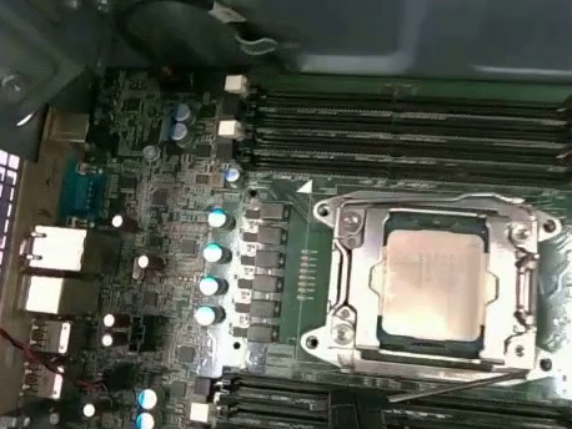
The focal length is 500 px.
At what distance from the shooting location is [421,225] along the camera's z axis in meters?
0.204

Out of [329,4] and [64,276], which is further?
[64,276]

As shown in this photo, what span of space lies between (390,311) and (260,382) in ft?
0.203

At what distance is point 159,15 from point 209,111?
50mm

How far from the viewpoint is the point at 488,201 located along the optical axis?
0.203 m

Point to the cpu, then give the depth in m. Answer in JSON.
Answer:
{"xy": [433, 279], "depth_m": 0.196}

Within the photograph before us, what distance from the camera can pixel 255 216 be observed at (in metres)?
0.220

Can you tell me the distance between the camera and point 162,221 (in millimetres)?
229

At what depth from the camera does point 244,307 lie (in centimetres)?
21.4

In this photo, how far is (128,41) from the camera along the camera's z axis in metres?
0.209

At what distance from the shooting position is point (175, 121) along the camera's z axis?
0.765ft

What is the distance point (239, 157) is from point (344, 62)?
65 millimetres

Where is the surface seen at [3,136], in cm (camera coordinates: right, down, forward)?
(-10.6, -2.9, 19.3)

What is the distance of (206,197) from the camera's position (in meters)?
0.227

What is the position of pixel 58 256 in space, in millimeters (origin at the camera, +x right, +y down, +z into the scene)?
(-90, 17, 202)

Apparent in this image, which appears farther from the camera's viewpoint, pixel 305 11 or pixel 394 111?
pixel 394 111

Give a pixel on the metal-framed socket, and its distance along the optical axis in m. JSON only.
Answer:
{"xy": [346, 289], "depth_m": 0.205}

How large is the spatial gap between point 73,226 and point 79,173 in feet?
0.079

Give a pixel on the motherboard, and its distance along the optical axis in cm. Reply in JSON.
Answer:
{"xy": [152, 165], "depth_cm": 23.5}
